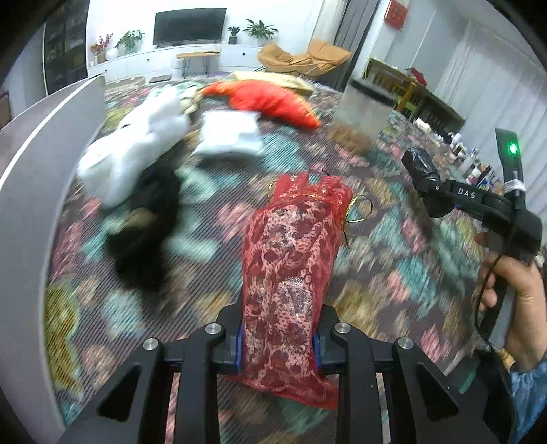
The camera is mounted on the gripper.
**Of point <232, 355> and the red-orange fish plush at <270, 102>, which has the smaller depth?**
point <232, 355>

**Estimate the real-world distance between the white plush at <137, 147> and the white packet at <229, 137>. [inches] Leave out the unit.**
4.5

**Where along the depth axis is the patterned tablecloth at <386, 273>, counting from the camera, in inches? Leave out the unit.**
7.8

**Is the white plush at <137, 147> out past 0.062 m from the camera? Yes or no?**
Yes

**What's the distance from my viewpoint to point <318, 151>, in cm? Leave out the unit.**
29.7

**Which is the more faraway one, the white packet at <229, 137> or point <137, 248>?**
white packet at <229, 137>

